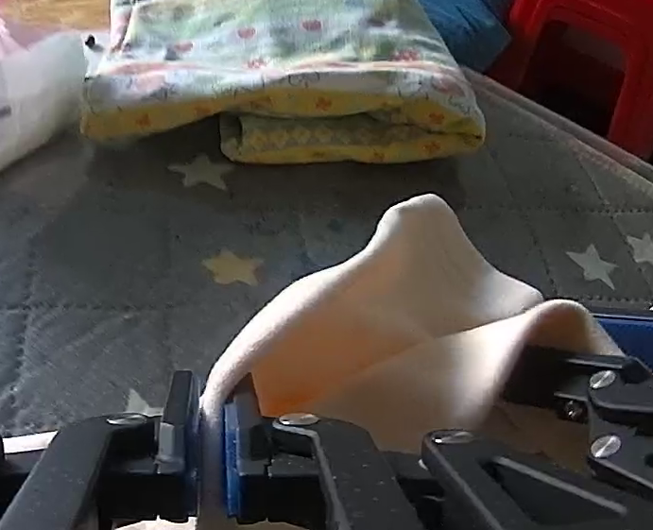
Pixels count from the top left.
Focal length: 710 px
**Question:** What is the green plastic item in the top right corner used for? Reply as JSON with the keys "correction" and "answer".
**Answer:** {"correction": "The plastic item in the top right corner is red, not green.", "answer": "It looks like a stool, so it is probably used for sitting on."}

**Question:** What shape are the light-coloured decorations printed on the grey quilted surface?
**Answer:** Five-pointed stars

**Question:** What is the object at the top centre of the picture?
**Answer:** It is a folded, patterned cloth or blanket with a yellow underside.

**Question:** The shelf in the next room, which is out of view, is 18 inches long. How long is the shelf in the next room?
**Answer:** 18 inches

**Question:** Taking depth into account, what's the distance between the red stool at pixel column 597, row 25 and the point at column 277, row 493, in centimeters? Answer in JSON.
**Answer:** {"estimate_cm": 114.5}

